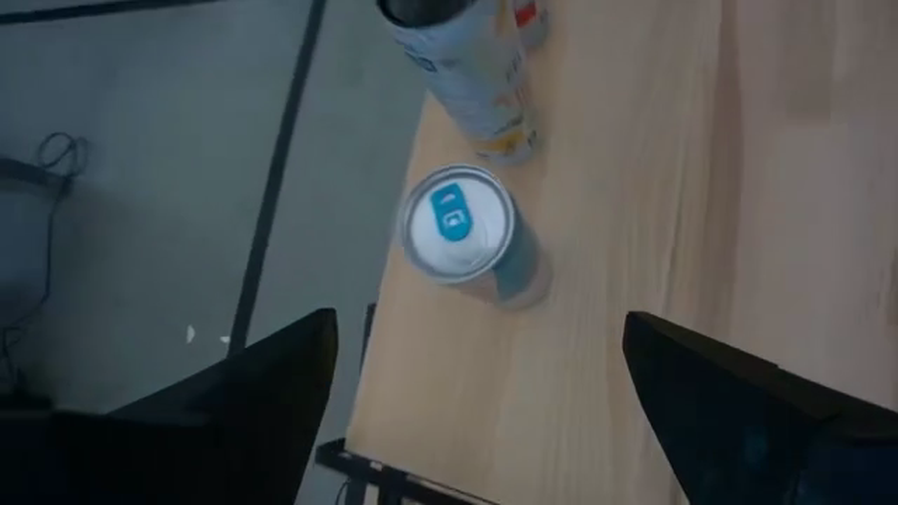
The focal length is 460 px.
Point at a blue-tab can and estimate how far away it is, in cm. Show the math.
Location: (469, 240)
Opposite edges: (425, 273), (521, 215)
Span in pixels = sqrt((521 - 425)**2 + (273 - 215)**2) = 112 px
Actual span ~ 4.8 cm
Depth = focal length * actual span / span in pixels = 460 * 4.8 / 112 = 19.7 cm
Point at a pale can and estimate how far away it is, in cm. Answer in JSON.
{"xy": [456, 37], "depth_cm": 20.0}
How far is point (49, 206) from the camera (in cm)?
211.3
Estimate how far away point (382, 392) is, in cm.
32.5
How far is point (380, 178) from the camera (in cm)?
153.5
